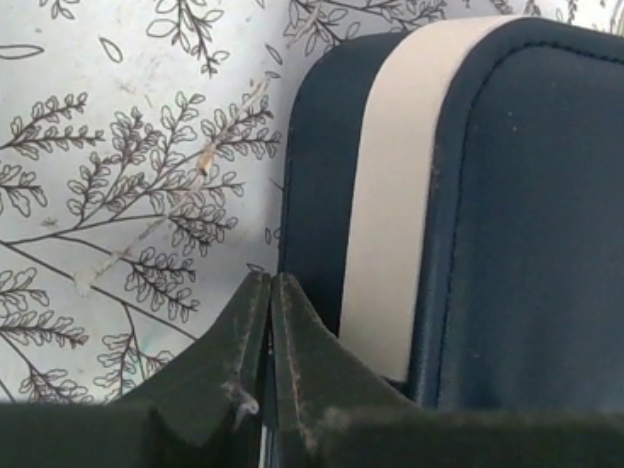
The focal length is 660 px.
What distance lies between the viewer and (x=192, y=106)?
0.452ft

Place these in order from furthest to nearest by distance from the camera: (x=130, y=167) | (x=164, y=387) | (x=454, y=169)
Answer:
(x=130, y=167) > (x=454, y=169) > (x=164, y=387)

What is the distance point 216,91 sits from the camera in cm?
14.0

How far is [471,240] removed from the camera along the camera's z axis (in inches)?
4.56

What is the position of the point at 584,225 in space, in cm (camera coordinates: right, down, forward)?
(5.4, -0.2, 13.4)

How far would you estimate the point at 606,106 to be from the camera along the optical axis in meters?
0.13

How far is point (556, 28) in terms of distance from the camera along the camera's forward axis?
4.68 inches

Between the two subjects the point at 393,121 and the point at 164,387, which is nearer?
the point at 164,387

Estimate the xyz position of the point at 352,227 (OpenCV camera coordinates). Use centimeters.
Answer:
(0.8, -0.1, 12.6)

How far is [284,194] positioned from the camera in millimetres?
154

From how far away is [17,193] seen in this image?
0.12 m

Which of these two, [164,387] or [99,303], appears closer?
[164,387]

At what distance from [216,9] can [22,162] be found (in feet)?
0.17

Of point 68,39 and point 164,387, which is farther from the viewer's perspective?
point 68,39

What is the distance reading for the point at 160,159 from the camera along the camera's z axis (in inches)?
5.34

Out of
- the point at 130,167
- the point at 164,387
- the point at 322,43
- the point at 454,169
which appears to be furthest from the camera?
the point at 322,43

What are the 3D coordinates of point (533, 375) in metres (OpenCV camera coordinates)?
(0.043, 0.028, 0.133)

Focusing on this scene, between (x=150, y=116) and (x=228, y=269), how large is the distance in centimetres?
3.9

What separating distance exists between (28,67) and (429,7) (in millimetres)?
102

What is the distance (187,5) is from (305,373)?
0.267 ft

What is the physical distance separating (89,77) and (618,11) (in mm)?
177

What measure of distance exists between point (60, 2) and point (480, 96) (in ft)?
0.26

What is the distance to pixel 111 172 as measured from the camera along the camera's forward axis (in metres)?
0.13
